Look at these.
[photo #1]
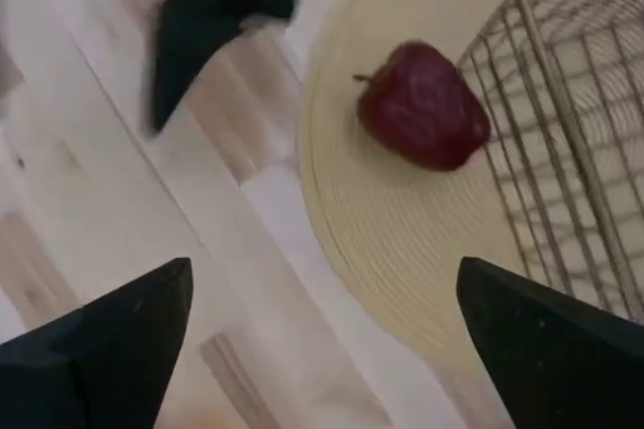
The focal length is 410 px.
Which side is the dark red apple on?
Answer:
Right
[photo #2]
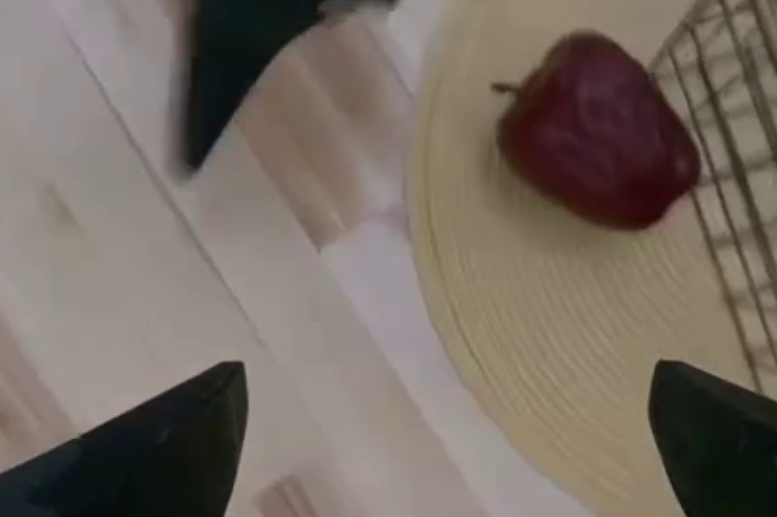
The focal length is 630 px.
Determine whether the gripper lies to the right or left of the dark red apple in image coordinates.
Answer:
Left
